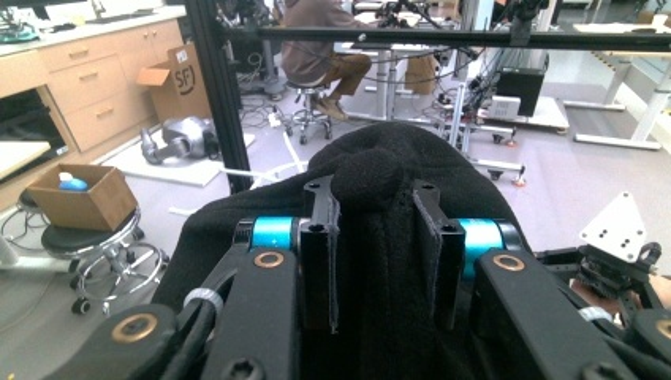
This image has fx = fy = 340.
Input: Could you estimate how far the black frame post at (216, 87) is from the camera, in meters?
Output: 1.31 meters.
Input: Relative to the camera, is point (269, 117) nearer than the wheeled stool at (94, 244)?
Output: No.
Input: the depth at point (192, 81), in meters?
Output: 2.78 meters.
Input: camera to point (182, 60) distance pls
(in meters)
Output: 2.66 meters.
